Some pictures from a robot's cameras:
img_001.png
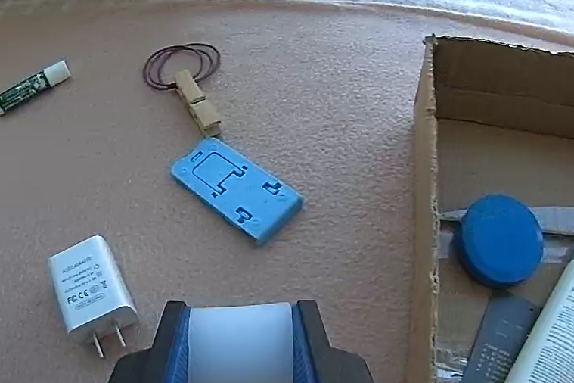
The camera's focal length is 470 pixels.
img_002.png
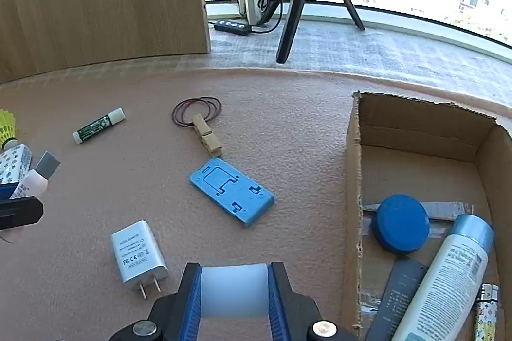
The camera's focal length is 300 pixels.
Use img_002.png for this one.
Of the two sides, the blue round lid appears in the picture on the right.
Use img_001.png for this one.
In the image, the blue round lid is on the right.
